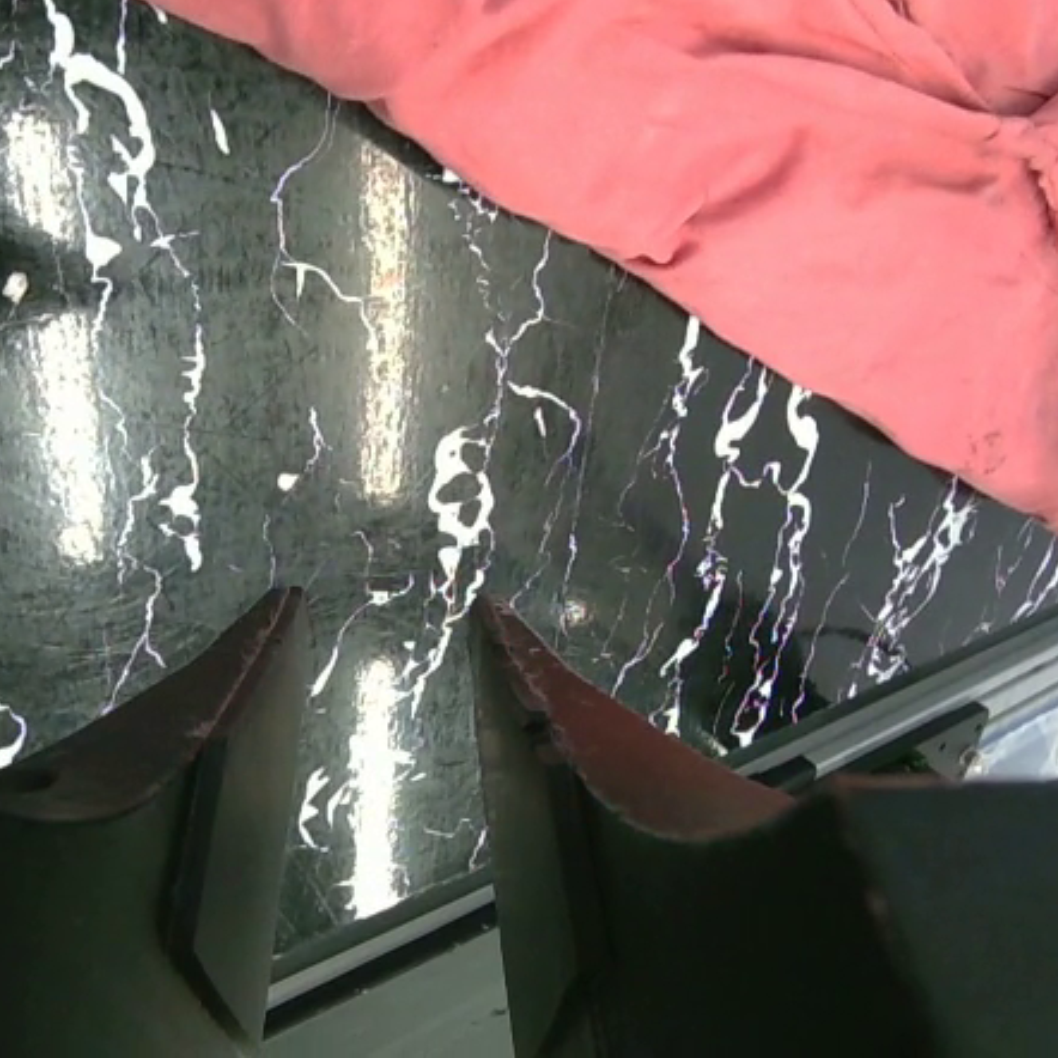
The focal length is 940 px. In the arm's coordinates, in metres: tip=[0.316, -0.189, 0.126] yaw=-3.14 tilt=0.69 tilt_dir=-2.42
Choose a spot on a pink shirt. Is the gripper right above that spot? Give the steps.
Pink shirt: at (709, 77)
Where the gripper would land: (155, 404)
Error right in the image ≈ 0.159 m
Error up in the image ≈ 0.079 m
Image right, in the arm's axes = (cos(yaw), sin(yaw)) = (cos(-3.14), sin(-3.14)) = (-1.000, -0.002)
Image up, in the arm's axes = (-sin(yaw), cos(yaw)) = (0.002, -1.000)
Move = error right × image right + error up × image up = 0.159 × (-1.000, -0.002) + 0.079 × (0.002, -1.000) = (-0.159, -0.079) m
New position = tip + move = (0.316, -0.189) + (-0.159, -0.079) = (0.157, -0.268) m
Distance to move = √((-0.159)² + (-0.079)²) = 0.178 m
Lined up (within 0.02 m)? 0.178 ≥ 0.02, so no
